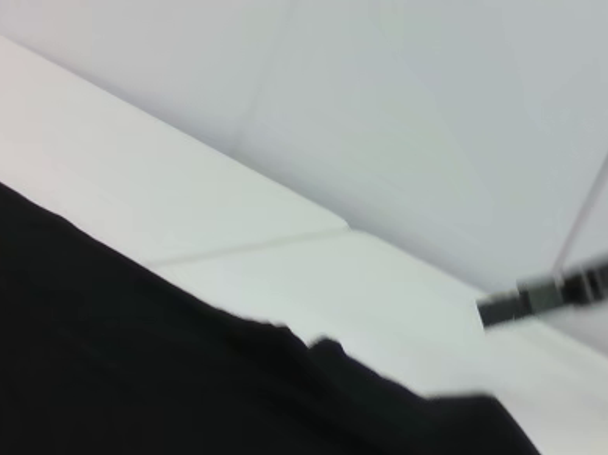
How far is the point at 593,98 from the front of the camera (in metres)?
0.868

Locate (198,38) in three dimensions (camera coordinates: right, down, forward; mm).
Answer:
(-115, -208, 1036)

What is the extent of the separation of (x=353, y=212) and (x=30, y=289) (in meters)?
0.481

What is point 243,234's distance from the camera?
31.52 inches

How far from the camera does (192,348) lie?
1.833 feet

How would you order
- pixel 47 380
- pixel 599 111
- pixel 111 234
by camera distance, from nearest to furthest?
pixel 47 380, pixel 111 234, pixel 599 111

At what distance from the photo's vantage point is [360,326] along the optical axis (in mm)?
705

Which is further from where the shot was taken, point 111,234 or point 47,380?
point 111,234

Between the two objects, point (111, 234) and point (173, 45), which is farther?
point (173, 45)

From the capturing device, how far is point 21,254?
0.590 meters

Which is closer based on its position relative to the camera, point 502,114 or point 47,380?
point 47,380

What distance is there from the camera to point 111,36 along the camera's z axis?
1.079 meters

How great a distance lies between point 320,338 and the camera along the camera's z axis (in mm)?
636

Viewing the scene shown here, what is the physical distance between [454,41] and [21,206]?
46.1 centimetres

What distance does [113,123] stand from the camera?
0.966 metres

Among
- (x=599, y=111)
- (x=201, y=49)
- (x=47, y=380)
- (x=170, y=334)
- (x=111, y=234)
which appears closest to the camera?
(x=47, y=380)

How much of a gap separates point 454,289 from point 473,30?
251 mm

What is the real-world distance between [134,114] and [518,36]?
0.416m

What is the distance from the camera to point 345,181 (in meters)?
0.985

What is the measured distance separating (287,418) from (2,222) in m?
0.240

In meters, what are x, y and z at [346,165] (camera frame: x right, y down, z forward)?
(0.045, -0.064, 0.983)

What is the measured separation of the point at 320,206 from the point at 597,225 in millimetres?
280

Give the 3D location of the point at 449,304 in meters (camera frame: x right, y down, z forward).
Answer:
(0.129, 0.068, 0.839)
